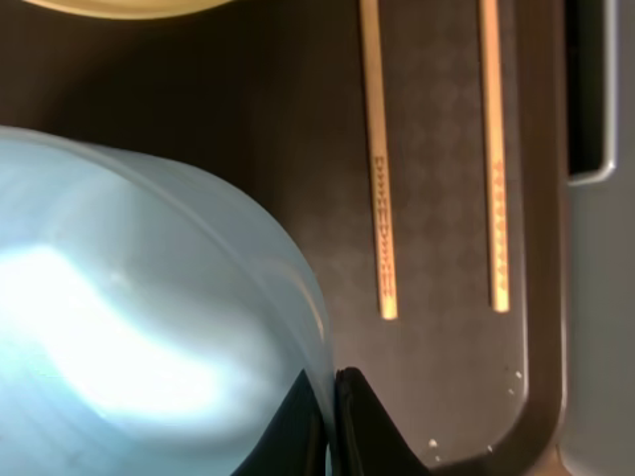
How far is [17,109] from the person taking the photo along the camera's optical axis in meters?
0.16

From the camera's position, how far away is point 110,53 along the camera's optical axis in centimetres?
16.5

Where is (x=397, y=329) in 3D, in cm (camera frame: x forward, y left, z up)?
(19.9, -3.7, -4.3)

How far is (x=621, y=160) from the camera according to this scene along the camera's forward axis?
0.17 metres

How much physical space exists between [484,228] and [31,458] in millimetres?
195

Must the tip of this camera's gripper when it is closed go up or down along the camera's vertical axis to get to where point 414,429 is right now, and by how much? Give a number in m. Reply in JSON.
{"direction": "down", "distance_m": 0.059}

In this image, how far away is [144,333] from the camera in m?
0.14

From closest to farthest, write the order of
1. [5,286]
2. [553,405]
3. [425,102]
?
[5,286] → [425,102] → [553,405]

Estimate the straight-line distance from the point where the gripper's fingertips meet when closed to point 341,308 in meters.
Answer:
0.10

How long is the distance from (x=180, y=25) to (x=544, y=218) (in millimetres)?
182

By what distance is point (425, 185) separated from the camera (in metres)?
0.20

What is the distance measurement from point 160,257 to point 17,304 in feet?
0.15

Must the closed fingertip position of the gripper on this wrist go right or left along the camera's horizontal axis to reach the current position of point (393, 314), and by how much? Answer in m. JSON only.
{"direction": "right", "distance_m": 0.034}

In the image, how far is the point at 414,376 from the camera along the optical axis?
0.20 meters

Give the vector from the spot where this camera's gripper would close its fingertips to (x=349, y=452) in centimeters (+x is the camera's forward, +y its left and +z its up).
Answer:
(-3.4, -0.4, 0.3)

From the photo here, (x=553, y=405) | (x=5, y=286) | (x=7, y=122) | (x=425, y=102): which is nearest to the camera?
(x=5, y=286)

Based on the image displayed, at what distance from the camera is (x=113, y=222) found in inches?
5.12

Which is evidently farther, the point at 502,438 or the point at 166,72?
the point at 502,438

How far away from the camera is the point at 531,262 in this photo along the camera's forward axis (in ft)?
0.68

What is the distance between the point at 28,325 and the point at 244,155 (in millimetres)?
96

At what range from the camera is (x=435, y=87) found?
0.631 ft

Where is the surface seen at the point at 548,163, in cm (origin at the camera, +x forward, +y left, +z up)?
(19.8, -10.8, 3.5)

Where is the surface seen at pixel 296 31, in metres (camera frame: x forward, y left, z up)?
(0.178, 0.008, 0.086)

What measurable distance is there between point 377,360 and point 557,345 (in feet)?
0.30

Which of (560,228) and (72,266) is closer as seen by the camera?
(72,266)

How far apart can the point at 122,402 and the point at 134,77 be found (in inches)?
4.70

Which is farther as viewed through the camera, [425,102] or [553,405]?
[553,405]
